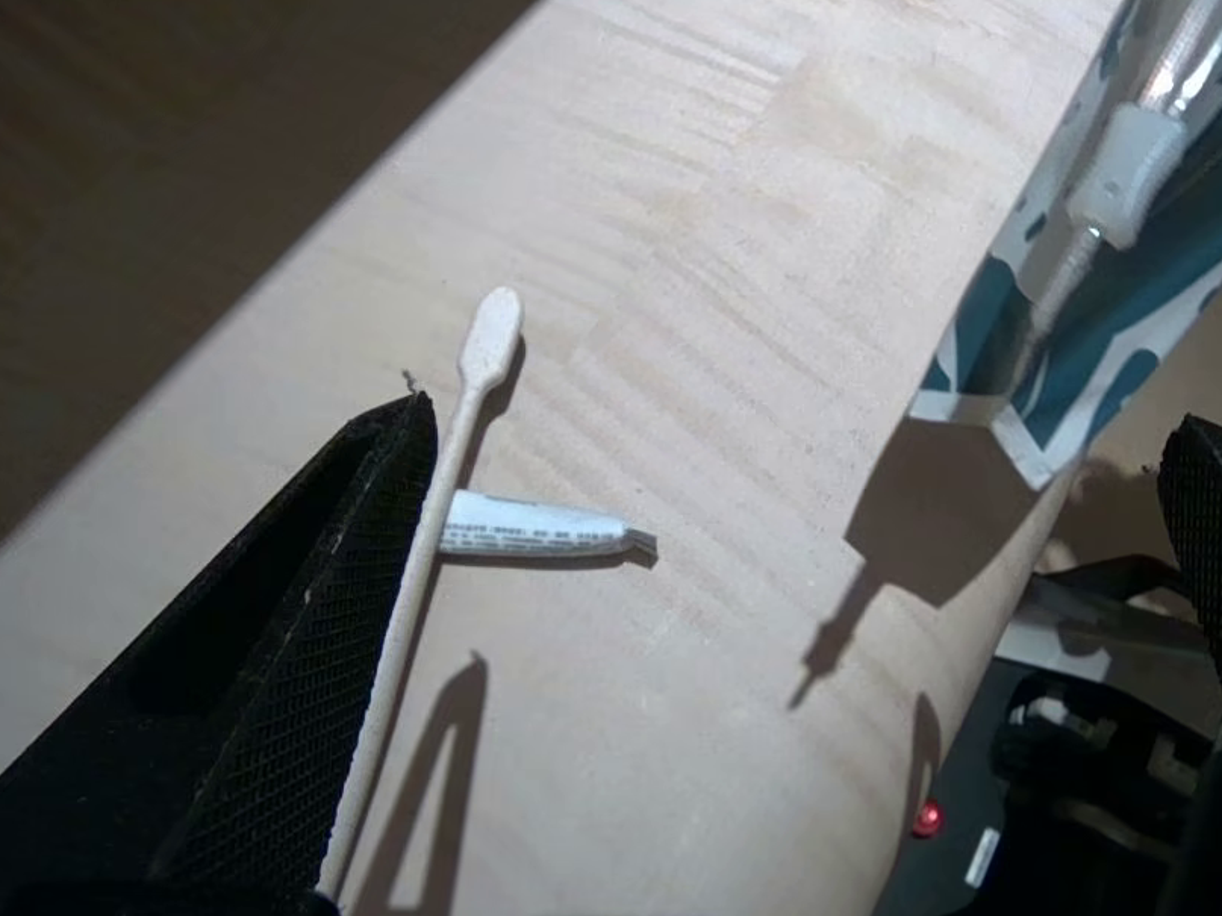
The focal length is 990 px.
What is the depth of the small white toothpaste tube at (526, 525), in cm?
22.0
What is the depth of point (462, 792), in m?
0.206
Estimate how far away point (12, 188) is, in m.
0.253
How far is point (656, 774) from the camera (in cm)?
21.2
